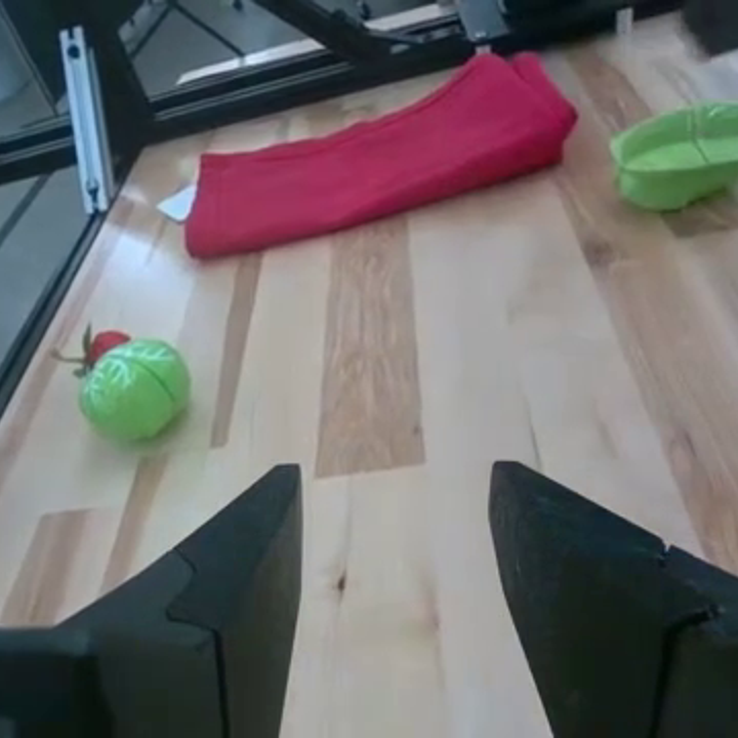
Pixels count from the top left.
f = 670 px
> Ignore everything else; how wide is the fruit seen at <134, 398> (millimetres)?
49 mm
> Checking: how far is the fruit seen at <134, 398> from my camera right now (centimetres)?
29.7 cm
